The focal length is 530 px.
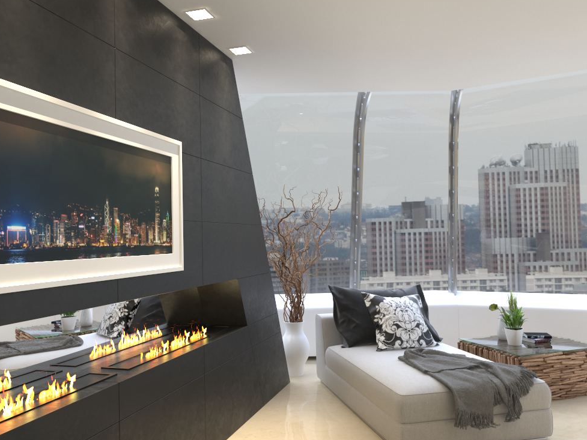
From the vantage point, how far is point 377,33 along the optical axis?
12.4 feet

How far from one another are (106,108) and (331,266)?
457 cm

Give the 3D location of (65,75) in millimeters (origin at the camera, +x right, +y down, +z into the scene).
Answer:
(-1017, -642, 2368)

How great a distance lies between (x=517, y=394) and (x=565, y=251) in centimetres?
319

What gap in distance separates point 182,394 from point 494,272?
470 cm

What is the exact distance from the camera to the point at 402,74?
4721 mm

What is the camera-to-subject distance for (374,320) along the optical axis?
4905 mm

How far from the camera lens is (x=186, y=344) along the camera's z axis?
3.59m

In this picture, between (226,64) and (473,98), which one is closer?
(226,64)

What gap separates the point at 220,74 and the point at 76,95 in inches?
68.0

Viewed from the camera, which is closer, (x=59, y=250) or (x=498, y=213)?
(x=59, y=250)

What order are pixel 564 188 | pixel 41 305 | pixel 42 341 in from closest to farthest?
pixel 41 305
pixel 42 341
pixel 564 188

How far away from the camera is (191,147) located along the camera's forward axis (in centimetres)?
351

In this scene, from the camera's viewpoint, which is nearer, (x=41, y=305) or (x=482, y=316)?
(x=41, y=305)

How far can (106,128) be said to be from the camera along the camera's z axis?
262 cm

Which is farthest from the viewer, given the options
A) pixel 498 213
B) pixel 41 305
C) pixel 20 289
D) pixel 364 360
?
pixel 498 213

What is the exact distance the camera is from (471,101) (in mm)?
6180

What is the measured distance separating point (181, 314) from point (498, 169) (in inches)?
166

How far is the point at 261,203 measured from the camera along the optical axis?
659 centimetres

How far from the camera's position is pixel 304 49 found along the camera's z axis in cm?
405

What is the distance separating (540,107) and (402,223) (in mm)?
2050

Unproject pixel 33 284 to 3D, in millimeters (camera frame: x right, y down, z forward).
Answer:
(-1036, 258, 2113)

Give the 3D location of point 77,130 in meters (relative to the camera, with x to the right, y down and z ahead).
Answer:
(-0.99, -0.41, 2.42)
